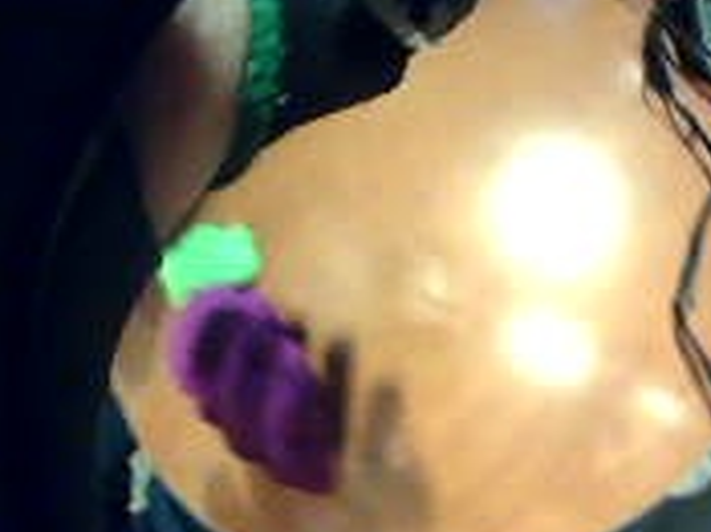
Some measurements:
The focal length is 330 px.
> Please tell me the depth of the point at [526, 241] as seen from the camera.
17.8cm
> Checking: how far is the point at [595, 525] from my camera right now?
12.0cm
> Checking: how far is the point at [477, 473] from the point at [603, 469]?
7.9cm
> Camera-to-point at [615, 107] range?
17.8cm
